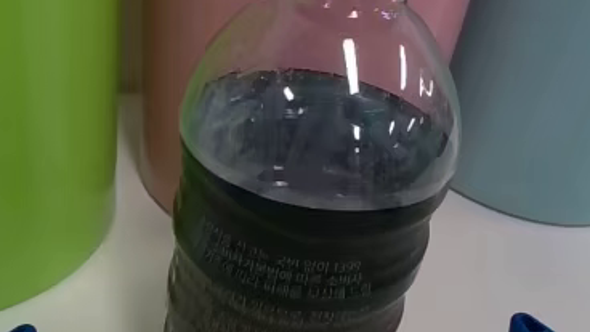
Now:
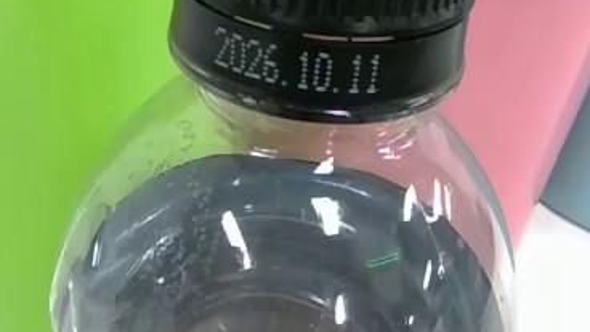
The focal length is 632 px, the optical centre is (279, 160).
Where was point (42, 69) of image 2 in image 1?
out of view
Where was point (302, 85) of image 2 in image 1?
moved
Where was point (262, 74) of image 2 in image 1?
moved
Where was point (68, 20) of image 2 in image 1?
out of view
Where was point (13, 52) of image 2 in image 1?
out of view
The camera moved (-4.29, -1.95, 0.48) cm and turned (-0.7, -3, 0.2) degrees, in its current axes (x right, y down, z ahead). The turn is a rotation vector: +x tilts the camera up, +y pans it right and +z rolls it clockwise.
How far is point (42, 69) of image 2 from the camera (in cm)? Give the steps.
Match in image 1: out of view, so can't triangulate
Depth ≈ 16.7 cm
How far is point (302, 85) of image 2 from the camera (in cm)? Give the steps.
Match in image 1: it moved, so can't triangulate
Depth ≈ 6.8 cm
